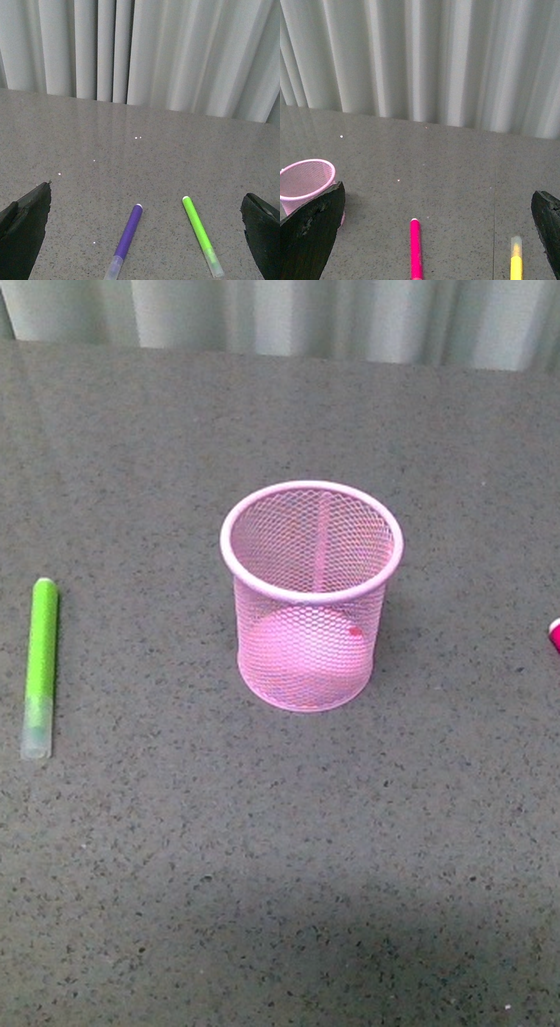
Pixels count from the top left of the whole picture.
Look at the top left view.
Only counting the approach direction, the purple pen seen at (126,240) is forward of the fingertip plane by 0.133 metres.
